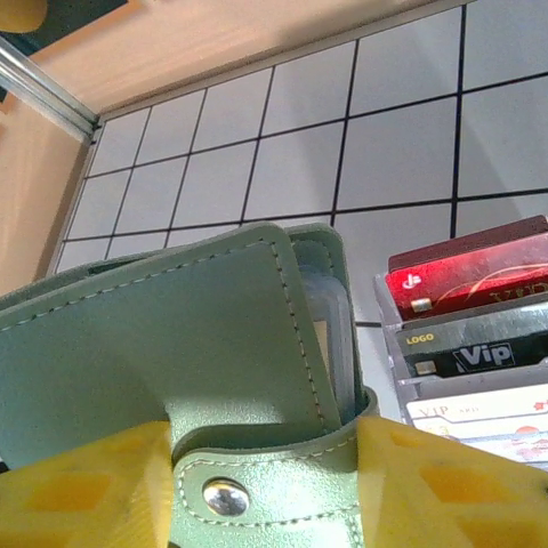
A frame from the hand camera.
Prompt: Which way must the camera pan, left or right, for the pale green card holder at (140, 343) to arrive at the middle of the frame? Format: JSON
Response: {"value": "left"}

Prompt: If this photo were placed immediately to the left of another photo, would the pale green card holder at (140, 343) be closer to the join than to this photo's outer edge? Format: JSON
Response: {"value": "no"}

